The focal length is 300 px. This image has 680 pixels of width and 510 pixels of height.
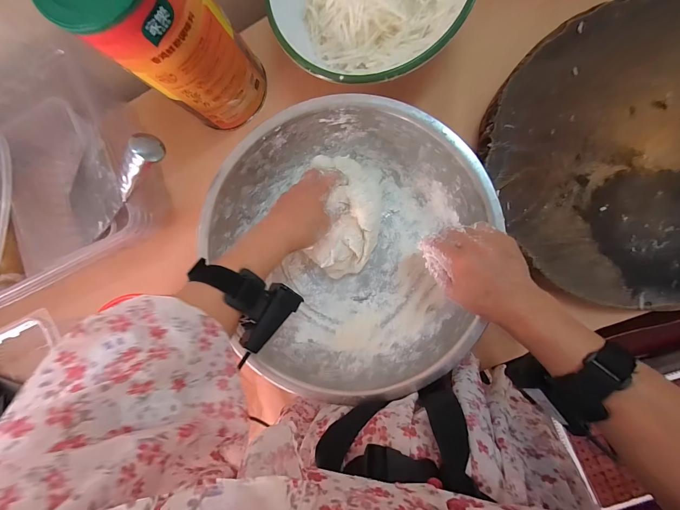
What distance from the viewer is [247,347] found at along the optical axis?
29.7cm

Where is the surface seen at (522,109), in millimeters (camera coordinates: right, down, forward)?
(220, -176, 368)

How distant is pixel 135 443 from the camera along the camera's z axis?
16.2 centimetres

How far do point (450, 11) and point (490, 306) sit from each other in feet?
1.041

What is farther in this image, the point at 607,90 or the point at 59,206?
the point at 59,206

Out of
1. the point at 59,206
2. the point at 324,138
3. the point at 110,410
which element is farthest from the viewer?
the point at 59,206

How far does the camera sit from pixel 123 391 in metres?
0.193

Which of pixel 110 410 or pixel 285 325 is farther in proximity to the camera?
pixel 285 325

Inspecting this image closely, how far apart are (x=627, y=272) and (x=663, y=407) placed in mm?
202

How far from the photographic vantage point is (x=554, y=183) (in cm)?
36.4

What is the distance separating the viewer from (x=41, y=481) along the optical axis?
144mm

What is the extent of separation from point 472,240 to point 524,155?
0.536ft

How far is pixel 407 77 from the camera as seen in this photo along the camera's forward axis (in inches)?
17.08

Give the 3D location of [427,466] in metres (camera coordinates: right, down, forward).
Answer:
(0.070, 0.169, 0.243)

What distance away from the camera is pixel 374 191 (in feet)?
1.340

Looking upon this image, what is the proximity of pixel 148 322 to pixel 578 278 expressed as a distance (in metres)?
0.446

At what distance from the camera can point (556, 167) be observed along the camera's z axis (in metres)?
0.363

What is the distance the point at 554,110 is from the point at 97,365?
0.512 metres

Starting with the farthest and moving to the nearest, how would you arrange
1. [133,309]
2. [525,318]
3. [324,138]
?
1. [324,138]
2. [525,318]
3. [133,309]

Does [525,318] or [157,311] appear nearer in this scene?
[157,311]

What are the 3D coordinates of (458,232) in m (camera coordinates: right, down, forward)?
(0.120, -0.023, 0.307)

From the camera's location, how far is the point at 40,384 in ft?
0.642

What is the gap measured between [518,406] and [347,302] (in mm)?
255
